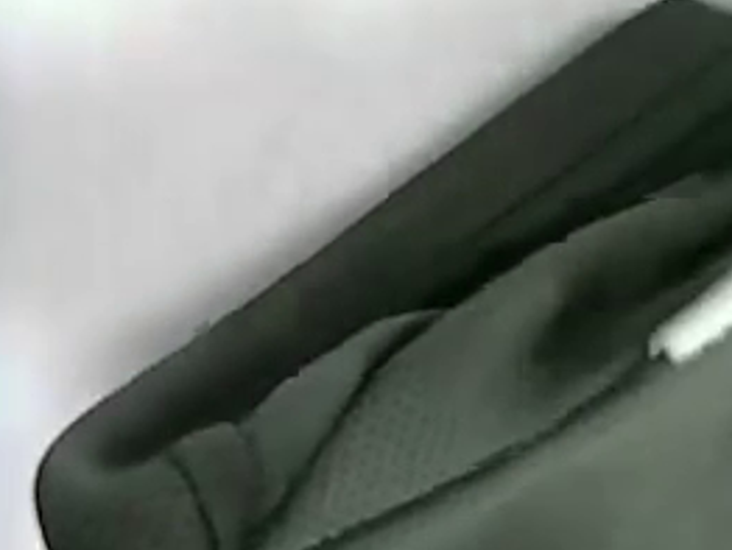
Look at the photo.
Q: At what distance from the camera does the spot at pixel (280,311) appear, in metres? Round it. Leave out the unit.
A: 0.17
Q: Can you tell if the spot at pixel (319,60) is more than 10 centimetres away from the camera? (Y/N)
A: Y
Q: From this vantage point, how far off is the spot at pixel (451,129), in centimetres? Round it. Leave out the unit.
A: 18
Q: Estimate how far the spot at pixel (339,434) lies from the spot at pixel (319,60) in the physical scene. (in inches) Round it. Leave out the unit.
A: 2
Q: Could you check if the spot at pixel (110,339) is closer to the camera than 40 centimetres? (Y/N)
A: Y
